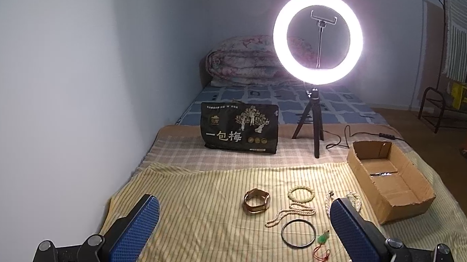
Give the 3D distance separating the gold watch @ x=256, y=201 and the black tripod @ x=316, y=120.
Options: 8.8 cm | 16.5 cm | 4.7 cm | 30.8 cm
30.8 cm
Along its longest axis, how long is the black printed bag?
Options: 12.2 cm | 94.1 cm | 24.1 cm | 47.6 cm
24.1 cm
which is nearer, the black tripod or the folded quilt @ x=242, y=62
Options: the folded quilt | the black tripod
the black tripod
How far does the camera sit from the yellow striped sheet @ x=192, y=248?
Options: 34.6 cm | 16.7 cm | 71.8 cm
34.6 cm
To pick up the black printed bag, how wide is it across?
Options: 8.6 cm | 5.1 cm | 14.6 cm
14.6 cm
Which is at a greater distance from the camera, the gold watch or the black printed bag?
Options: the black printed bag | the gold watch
the black printed bag
